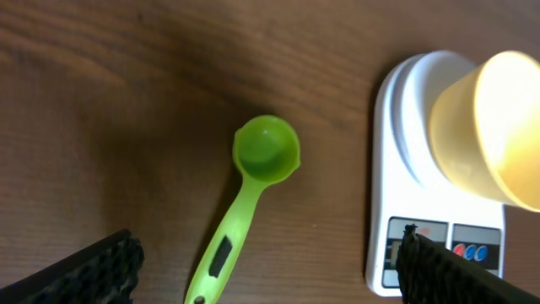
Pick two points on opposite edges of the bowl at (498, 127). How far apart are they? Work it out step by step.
Real span ≈ 9.4 cm
Opposite edges: (483, 64), (483, 197)
Span in pixels = 197 - 64 = 133 px
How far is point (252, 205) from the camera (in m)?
0.180
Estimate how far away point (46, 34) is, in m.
0.168
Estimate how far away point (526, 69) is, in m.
0.216
